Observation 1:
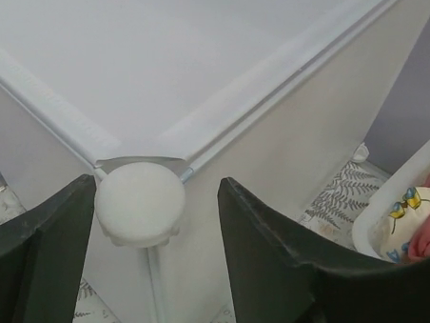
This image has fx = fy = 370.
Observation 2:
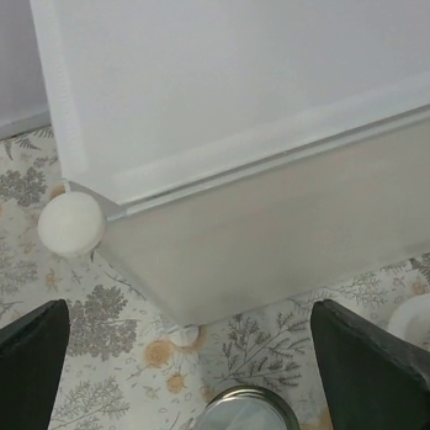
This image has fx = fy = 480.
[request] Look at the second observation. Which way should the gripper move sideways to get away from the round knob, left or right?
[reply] Right.
